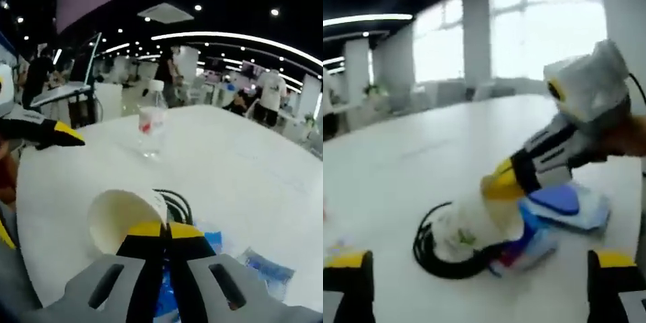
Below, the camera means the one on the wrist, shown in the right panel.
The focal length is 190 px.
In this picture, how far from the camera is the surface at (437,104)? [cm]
260.2 cm

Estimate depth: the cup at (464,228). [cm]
17.0 cm

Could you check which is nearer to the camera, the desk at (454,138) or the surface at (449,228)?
the surface at (449,228)

